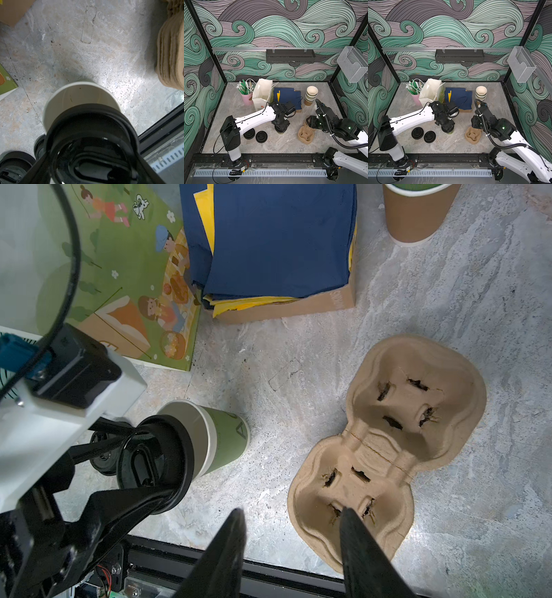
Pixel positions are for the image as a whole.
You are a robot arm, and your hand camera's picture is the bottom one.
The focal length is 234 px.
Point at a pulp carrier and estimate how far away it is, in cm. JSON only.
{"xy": [417, 413], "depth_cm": 24.3}
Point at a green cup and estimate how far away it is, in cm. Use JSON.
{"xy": [224, 435], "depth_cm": 27.5}
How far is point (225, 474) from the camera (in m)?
0.355
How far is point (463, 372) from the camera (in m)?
0.203
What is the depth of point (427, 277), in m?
0.290
